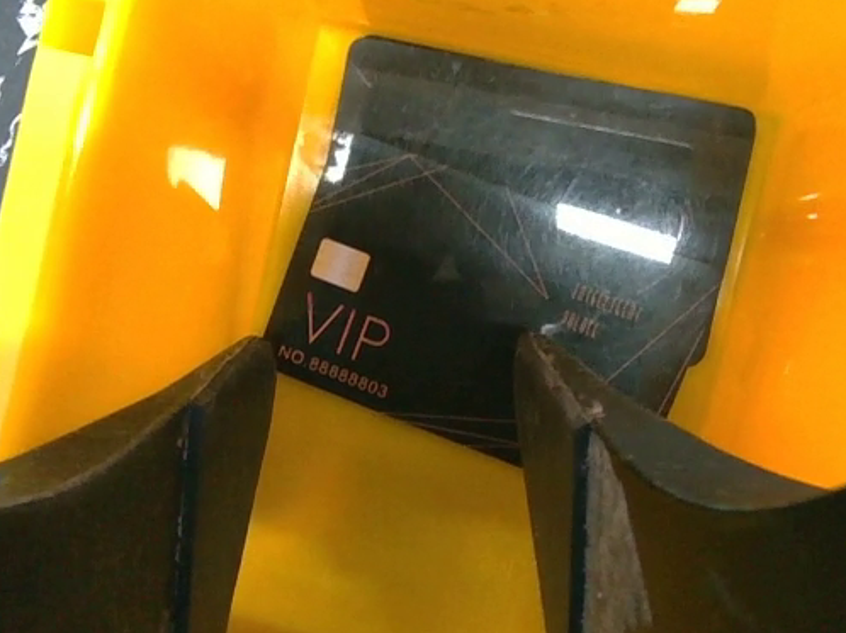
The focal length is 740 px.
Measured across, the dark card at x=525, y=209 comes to 8.5 centimetres.
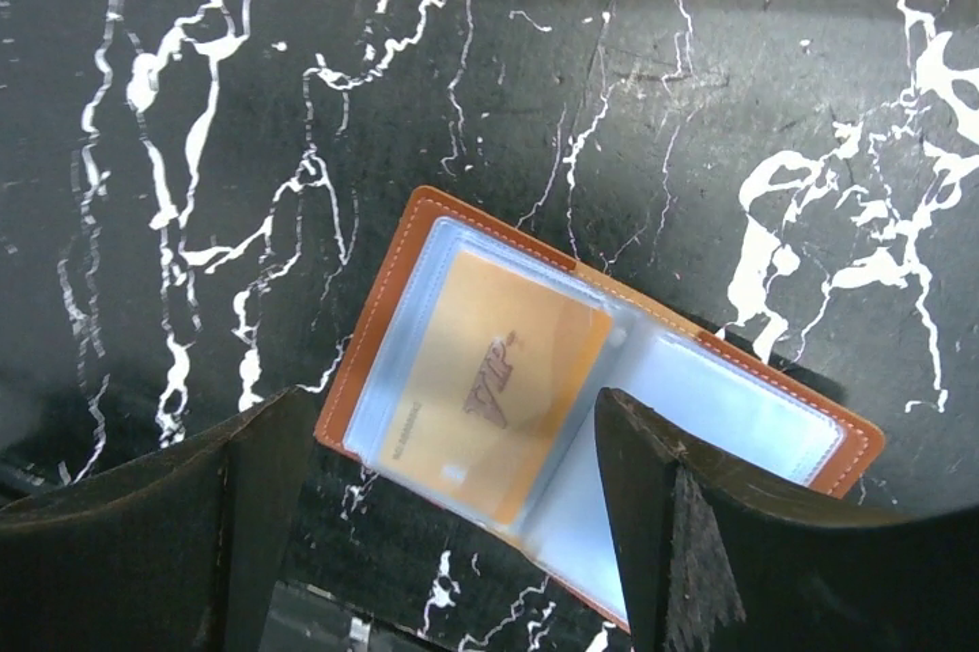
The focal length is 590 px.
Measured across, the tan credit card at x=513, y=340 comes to 5.4 centimetres.
